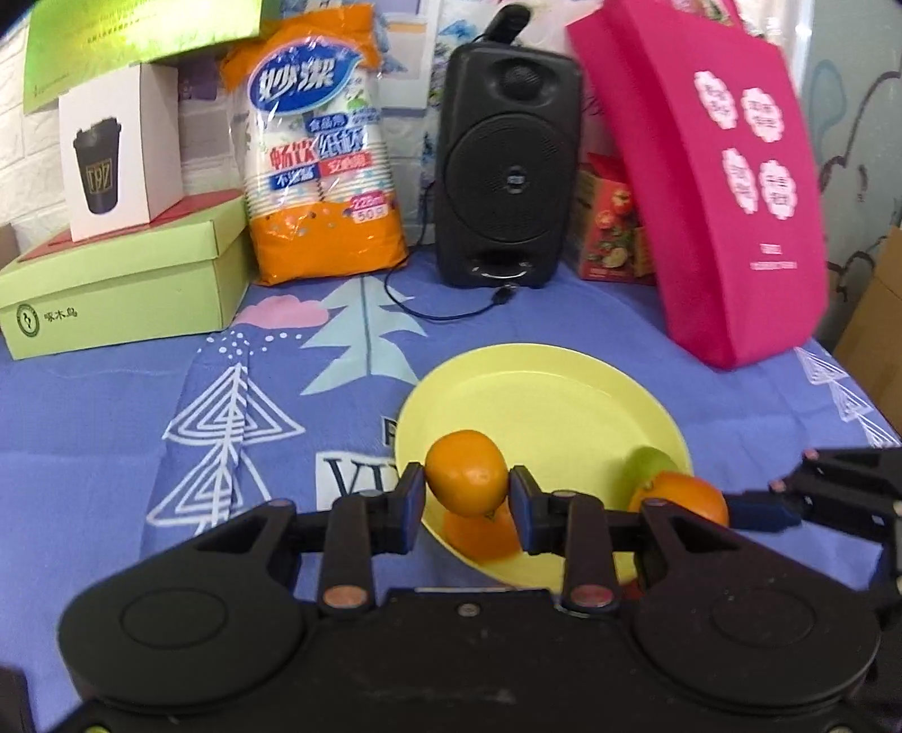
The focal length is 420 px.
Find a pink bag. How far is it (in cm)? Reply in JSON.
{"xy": [699, 105], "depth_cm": 30.4}
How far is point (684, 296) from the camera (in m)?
0.339
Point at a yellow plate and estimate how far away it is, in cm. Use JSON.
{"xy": [562, 413], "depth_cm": 28.1}
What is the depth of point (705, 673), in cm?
3.8
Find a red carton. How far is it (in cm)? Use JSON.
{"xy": [606, 240], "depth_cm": 40.0}
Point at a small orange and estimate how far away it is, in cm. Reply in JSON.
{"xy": [465, 467], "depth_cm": 14.1}
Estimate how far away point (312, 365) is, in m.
0.290
